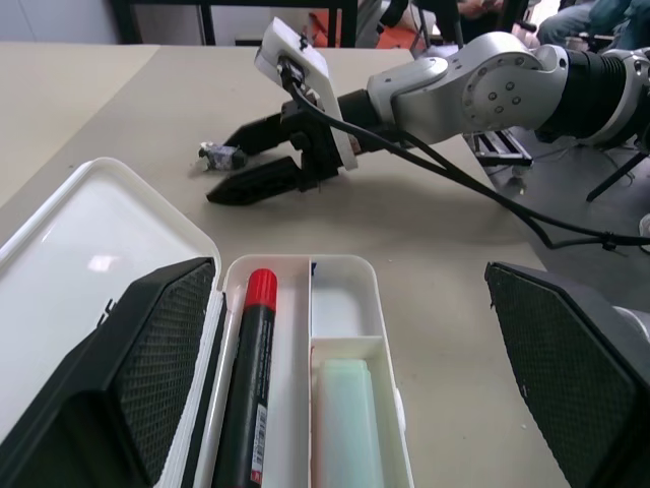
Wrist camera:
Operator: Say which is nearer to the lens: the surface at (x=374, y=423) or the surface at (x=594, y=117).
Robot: The surface at (x=374, y=423)
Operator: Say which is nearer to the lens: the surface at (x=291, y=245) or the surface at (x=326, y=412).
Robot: The surface at (x=326, y=412)
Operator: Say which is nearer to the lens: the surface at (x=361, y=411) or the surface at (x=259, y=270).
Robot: The surface at (x=361, y=411)
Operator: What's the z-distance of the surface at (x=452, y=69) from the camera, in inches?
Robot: About 11.0 inches
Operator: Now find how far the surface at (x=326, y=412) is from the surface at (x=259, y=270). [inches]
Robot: About 3.8 inches
